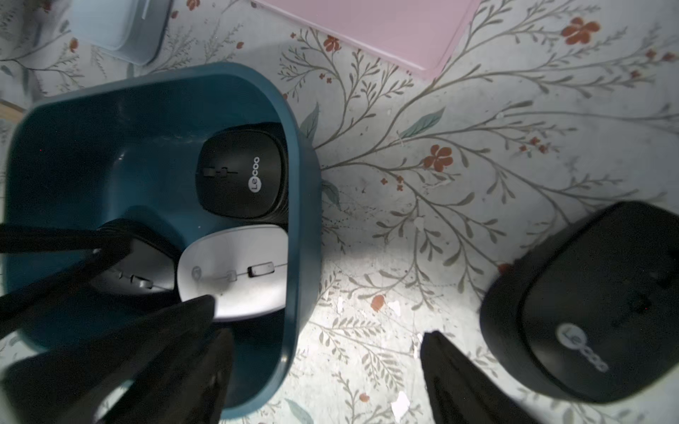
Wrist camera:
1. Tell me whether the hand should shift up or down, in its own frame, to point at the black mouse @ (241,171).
Move the gripper up.
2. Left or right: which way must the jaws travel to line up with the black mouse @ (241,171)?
left
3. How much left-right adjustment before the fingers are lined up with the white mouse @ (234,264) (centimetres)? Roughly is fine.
Best guess: 6cm left.
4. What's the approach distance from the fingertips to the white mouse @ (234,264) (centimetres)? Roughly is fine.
5cm or so.
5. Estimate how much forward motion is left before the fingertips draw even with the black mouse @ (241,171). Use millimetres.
I'd say 74mm.
